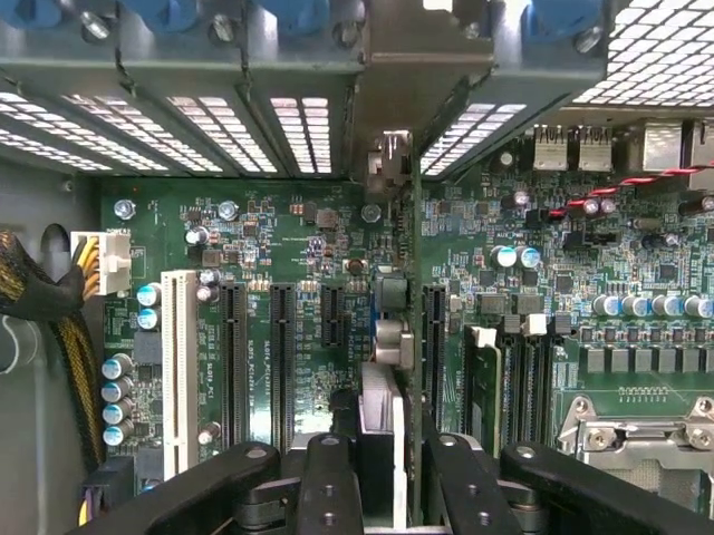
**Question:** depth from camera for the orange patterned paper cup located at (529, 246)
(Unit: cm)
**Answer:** no orange patterned paper cup visible

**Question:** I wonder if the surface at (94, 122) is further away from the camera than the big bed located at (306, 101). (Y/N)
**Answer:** no big bed visible

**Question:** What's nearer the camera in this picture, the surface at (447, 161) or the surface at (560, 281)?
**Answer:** surface at (447, 161)

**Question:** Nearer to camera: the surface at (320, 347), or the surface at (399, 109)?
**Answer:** surface at (399, 109)

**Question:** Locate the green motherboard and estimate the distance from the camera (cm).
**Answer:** (301, 240), 18.1 cm

